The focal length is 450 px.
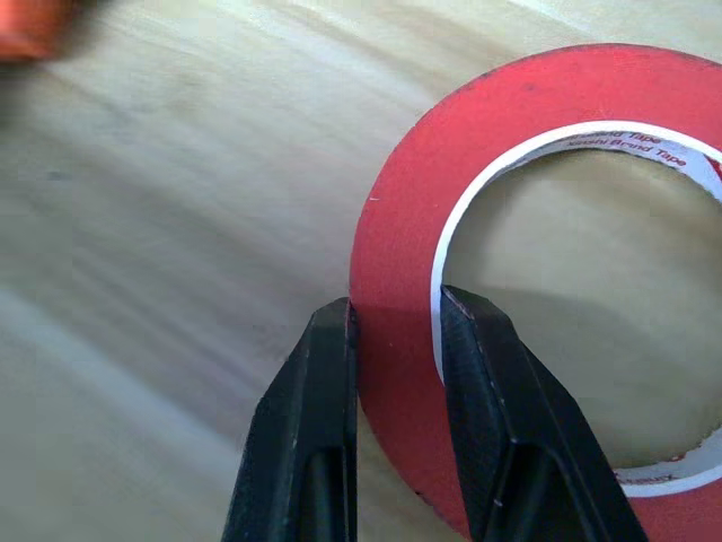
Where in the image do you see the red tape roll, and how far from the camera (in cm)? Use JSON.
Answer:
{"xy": [531, 283], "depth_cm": 10.6}

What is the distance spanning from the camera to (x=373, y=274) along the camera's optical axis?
0.095 meters

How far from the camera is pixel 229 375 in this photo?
11.0 cm

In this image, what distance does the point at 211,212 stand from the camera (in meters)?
0.116

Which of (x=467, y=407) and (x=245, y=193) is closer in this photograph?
(x=467, y=407)

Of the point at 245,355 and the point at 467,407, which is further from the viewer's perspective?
the point at 245,355

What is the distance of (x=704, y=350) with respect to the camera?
100mm

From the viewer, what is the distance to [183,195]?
11.7 centimetres

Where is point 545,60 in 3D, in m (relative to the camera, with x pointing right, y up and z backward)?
(0.042, 0.046, -0.099)

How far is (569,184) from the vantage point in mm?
109

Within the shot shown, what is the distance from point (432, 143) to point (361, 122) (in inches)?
1.05

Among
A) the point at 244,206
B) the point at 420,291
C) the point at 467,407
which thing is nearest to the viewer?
the point at 467,407

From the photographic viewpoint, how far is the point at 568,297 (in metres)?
0.104

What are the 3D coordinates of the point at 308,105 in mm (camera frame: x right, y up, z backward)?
(-12, 43, -119)

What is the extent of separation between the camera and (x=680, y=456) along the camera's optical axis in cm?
9.5

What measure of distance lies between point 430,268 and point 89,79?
10.8 cm

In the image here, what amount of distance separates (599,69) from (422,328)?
6.9 cm

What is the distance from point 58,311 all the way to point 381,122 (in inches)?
3.86
